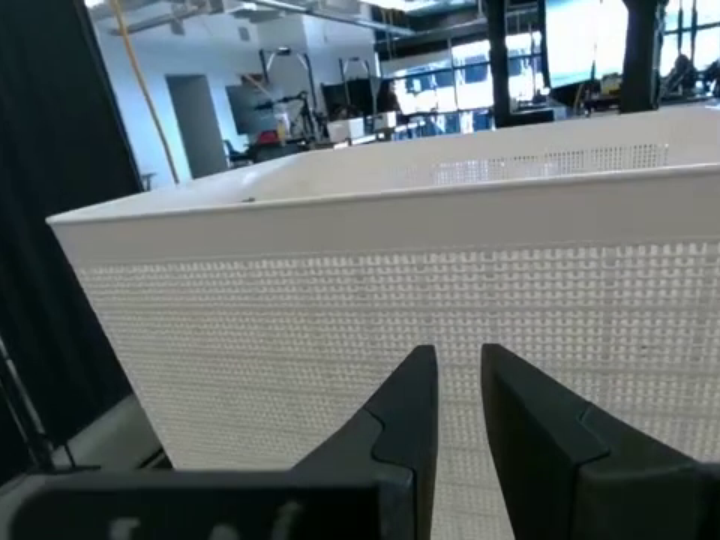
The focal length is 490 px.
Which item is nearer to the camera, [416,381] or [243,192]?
[416,381]

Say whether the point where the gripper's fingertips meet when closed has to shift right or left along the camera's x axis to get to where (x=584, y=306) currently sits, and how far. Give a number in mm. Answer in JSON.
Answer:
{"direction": "right", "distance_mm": 59}

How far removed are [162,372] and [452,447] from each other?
15.7 centimetres

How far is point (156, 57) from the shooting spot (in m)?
4.567

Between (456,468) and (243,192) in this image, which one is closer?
(456,468)

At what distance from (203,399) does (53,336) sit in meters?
1.902

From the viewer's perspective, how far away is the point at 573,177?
151mm

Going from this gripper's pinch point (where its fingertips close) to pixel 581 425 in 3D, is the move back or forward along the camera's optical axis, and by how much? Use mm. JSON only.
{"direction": "back", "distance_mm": 43}

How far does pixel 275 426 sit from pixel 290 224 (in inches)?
4.57

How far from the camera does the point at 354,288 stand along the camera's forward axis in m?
0.199

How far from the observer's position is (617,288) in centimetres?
16.0

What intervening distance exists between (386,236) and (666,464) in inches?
5.38

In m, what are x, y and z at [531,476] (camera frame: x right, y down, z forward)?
(0.026, 0.032, 0.072)

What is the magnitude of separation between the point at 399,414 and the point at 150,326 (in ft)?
0.704

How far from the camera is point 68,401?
1.897 metres

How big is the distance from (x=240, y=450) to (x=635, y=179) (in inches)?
9.37

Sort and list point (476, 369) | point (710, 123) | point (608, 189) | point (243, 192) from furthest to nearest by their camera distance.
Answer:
point (243, 192), point (710, 123), point (476, 369), point (608, 189)

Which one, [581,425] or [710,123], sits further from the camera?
[710,123]

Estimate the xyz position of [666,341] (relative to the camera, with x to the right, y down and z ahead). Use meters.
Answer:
(0.109, 0.025, 0.161)

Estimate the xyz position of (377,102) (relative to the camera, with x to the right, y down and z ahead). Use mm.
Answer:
(192, -1737, 5062)

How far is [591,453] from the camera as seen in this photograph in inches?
2.25

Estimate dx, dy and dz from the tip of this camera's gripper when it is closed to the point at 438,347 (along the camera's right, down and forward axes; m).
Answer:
(0.011, 0.012, 0.089)

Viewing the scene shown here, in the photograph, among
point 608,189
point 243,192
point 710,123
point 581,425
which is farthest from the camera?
point 243,192

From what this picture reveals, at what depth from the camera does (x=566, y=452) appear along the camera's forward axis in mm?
59

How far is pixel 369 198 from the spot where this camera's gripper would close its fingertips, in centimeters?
8.6

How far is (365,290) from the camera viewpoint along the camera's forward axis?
19.7cm

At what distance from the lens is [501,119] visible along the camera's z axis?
1.182m
